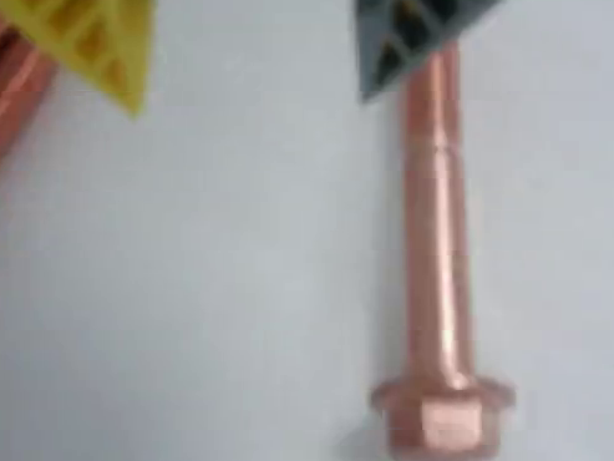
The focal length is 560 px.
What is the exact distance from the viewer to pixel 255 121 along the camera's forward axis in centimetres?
21.2

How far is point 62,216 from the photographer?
0.699 ft

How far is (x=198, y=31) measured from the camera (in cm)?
21.0

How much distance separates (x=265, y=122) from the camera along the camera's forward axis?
0.694 feet

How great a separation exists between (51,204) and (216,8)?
0.10m

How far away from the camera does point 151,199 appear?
0.21 metres

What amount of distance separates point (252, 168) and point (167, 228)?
0.127 ft

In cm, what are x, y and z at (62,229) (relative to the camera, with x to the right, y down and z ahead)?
(-9.0, 0.0, 21.4)

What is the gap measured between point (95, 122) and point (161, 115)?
24 mm

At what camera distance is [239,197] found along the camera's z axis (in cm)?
21.4

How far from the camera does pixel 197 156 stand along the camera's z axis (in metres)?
0.21

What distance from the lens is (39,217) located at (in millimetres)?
214

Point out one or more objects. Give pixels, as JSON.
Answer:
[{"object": "lone bolt", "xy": [442, 287]}]

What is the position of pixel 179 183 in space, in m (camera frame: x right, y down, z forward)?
(-0.047, -0.018, 0.213)

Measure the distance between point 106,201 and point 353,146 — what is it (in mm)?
94
